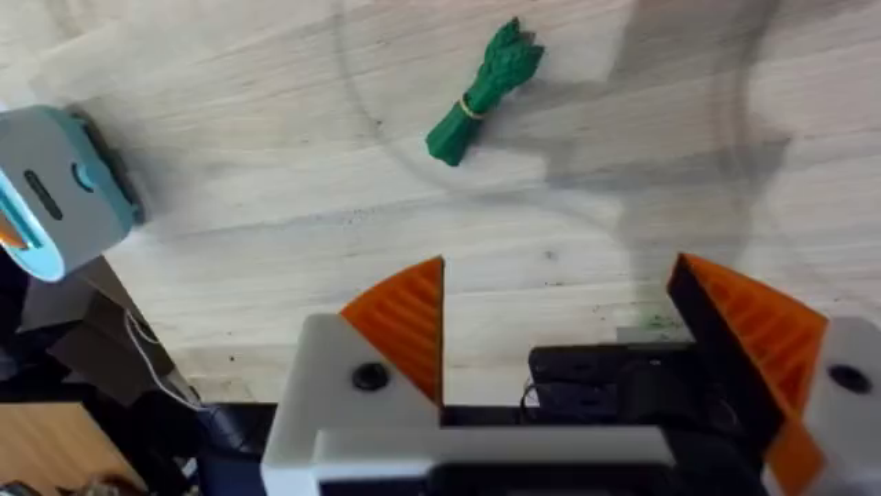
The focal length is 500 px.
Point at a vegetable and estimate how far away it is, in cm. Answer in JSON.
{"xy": [485, 91], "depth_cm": 31.1}
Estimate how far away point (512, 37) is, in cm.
30.2
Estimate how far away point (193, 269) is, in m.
0.52
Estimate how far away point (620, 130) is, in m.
0.32
